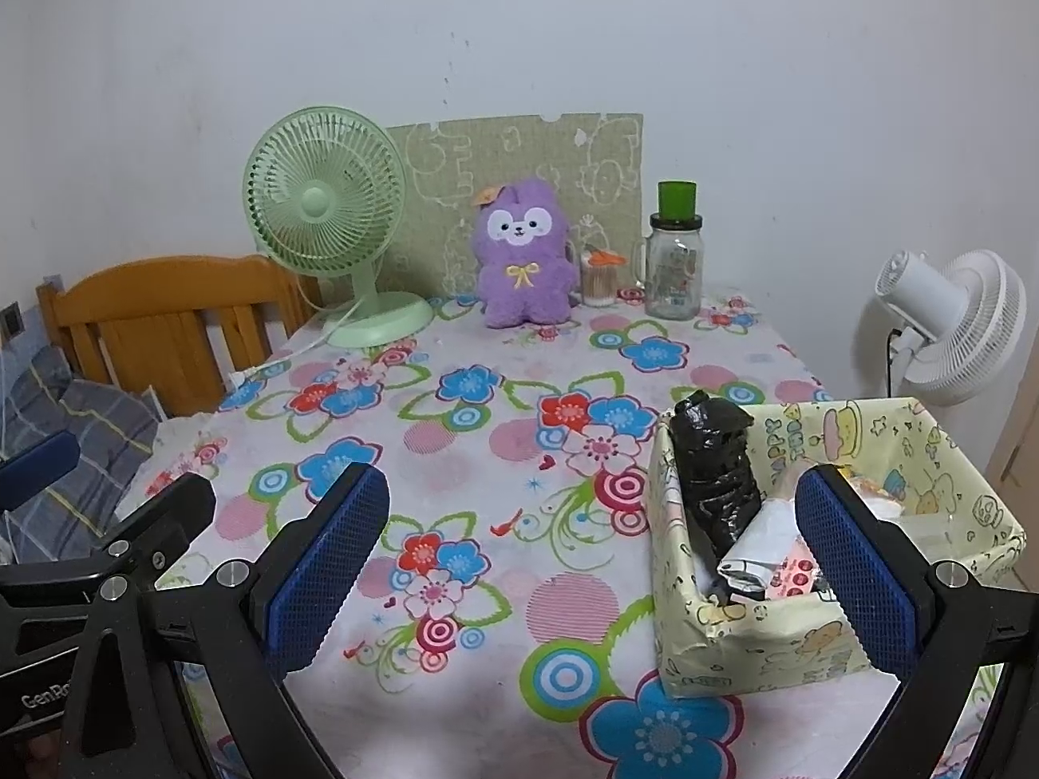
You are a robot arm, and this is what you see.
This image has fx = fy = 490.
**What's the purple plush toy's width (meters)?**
0.121 m

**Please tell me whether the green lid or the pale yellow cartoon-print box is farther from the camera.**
the green lid

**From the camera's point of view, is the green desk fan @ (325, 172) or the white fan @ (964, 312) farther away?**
the white fan

